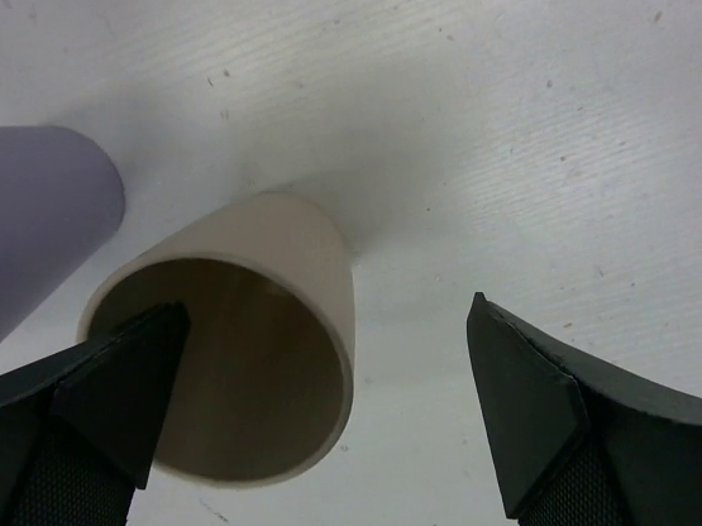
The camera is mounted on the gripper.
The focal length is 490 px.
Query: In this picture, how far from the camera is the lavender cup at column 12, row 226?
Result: Roughly 0.151 metres.
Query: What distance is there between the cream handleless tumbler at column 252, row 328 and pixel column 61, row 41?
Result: Roughly 0.146 metres.
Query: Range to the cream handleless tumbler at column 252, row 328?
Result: Roughly 0.209 metres.
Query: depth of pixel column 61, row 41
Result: Roughly 0.205 metres.
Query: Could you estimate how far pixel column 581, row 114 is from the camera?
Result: Roughly 0.200 metres.
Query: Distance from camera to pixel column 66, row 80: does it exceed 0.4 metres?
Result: No.
